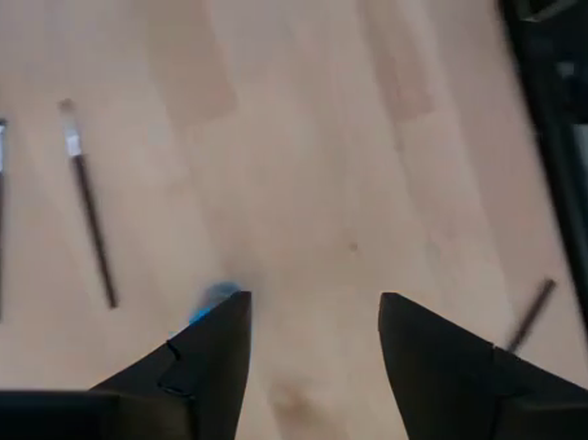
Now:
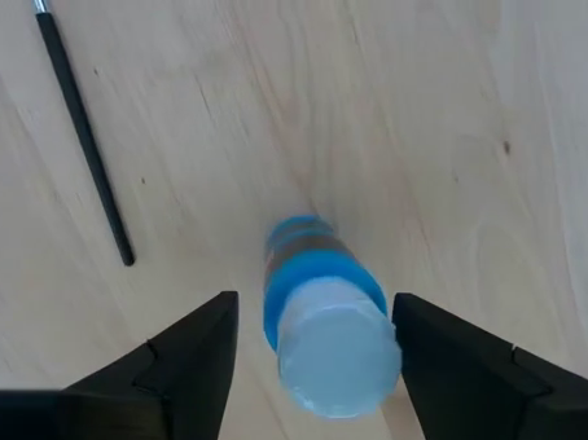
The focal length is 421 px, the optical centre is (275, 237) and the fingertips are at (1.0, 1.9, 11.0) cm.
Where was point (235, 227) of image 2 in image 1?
[181, 287]
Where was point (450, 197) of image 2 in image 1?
[316, 275]
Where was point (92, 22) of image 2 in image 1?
[105, 161]
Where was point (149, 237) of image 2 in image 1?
[127, 291]
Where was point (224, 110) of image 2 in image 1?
[180, 214]
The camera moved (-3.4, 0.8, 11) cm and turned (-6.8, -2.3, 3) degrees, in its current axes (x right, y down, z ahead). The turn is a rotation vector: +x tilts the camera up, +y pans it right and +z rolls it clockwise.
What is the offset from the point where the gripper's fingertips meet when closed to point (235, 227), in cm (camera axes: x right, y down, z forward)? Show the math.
Same point in image 1: (181, 287)
Lens distortion: small
Without the rotation = (181, 287) rotated by (6.8, 2.3, -3) degrees = (201, 241)
Parallax in x = 201 - 235 = -34 px
Pixels from centre = 201 - 275 = -74 px
Depth = (focal length * move right - pixels from centre * move ahead) / parallax = (421 * (-3.4) - (-74) * 11) / (-34) = (-1431.4 - (-814)) / (-34) = -617.4 / (-34) = 18.2 cm
Right of the camera = (x - centre x) * depth / focal length = (235 - 275) * 18.2 / 421 = -1.7 cm
Down from the camera = (y - centre y) * depth / focal length = (227 - 237) * 18.2 / 421 = -0.4 cm
Offset = (right, down, depth) - fingertips = (-1.7, -0.4, 18.2) - (1.0, 1.9, 11.0) = (-2.7, -2.3, 7.2) cm
Is that point where the fingertips would close? no
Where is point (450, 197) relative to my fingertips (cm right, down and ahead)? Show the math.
Same point in image 1: (316, 275)
Lens distortion: small
Without the rotation = (316, 275) rotated by (6.8, 2.3, -3) degrees = (334, 222)
Parallax in x = 334 - 450 = -116 px
Pixels from centre = 334 - 275 = 59 px
Depth = (focal length * move right - pixels from centre * move ahead) / parallax = (421 * (-3.4) - 59 * 11) / (-116) = (-1431.4 - 649) / (-116) = -2080.4 / (-116) = 17.9 cm
Right of the camera = (x - centre x) * depth / focal length = (450 - 275) * 17.9 / 421 = 7.4 cm
Down from the camera = (y - centre y) * depth / focal length = (197 - 237) * 17.9 / 421 = -1.7 cm
Offset = (right, down, depth) - fingertips = (7.4, -1.7, 17.9) - (1.0, 1.9, 11.0) = (6.4, -3.6, 6.9) cm
Is that point where the fingertips would close? no
